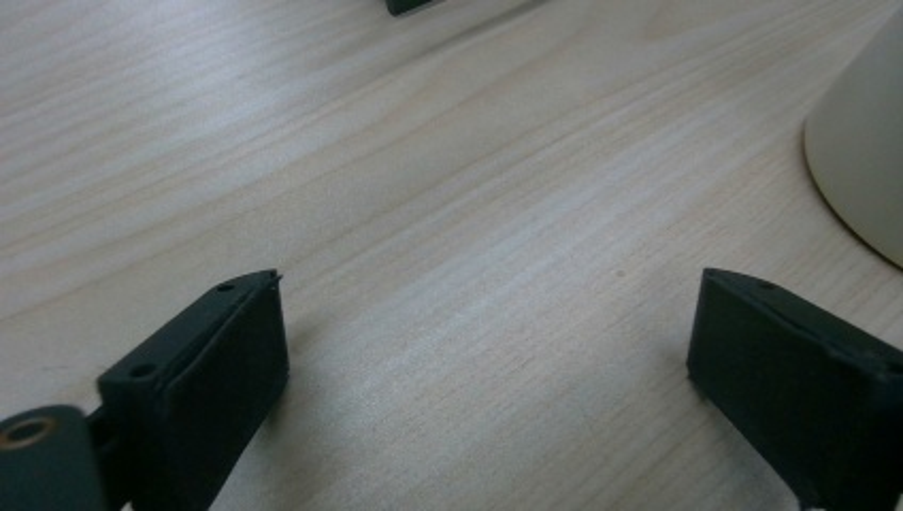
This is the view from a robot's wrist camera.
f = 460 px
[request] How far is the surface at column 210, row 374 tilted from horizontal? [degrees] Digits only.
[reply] 85
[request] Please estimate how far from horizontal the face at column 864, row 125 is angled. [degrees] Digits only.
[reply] 85
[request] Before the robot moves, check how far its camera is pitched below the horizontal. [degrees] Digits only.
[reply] 62
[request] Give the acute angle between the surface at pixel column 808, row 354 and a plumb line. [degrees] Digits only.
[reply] 8
